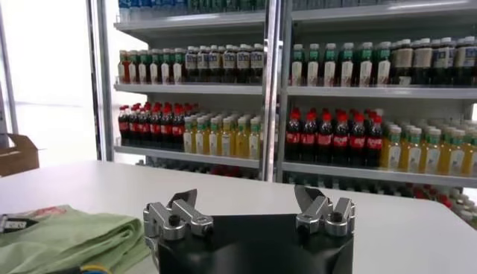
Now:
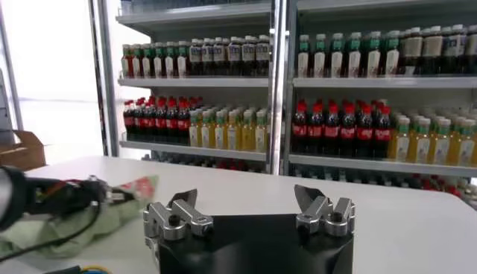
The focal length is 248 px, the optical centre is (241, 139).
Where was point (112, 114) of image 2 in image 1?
[108, 119]
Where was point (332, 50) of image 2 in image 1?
[325, 59]
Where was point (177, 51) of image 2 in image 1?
[173, 57]
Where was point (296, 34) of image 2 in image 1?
[290, 43]
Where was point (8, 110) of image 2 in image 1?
[4, 114]
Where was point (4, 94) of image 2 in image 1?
[1, 97]
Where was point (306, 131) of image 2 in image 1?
[299, 139]
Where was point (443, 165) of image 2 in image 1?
[435, 175]
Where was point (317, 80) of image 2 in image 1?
[310, 88]
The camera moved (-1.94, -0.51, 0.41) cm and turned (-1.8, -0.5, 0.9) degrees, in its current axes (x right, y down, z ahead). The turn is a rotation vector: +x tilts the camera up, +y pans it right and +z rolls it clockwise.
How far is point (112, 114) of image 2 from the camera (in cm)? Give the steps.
Match in image 1: (108, 119)
Lens distortion: small
With the camera's turn undone = (108, 119) rotated by (1.8, 0.5, -0.9) degrees = (110, 113)
Disparity in x = 110 - 112 = -2 px, too small to triangulate
Estimated depth ~ 221.0 cm
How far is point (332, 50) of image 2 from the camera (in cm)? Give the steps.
Match in image 1: (325, 59)
Lens distortion: small
With the camera's turn undone = (325, 59) rotated by (1.8, 0.5, -0.9) degrees = (327, 49)
Disparity in x = 327 - 332 = -5 px, too small to triangulate
Estimated depth ~ 109.3 cm
